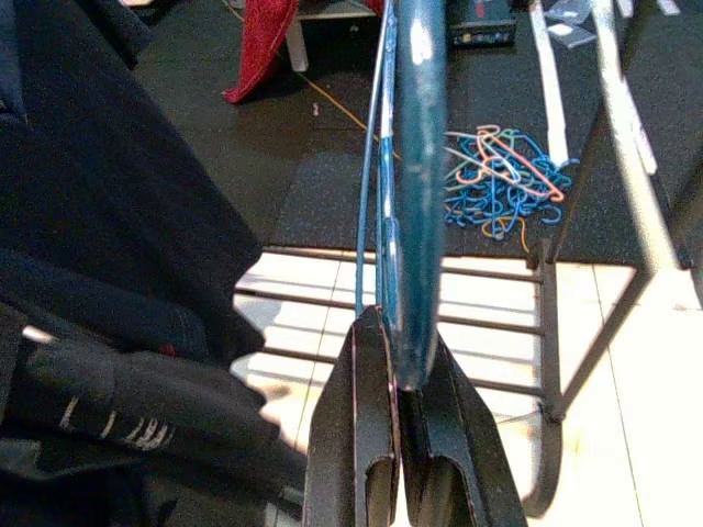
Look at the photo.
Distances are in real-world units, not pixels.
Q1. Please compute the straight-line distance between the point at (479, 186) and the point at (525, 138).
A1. 236 millimetres

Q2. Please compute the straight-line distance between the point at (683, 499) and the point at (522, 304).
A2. 409 millimetres

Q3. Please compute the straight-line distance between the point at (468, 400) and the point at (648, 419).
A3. 943 millimetres

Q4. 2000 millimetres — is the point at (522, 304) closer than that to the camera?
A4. yes

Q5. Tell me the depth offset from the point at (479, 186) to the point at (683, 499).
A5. -385 millimetres

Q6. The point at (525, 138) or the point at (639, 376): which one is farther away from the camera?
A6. the point at (525, 138)

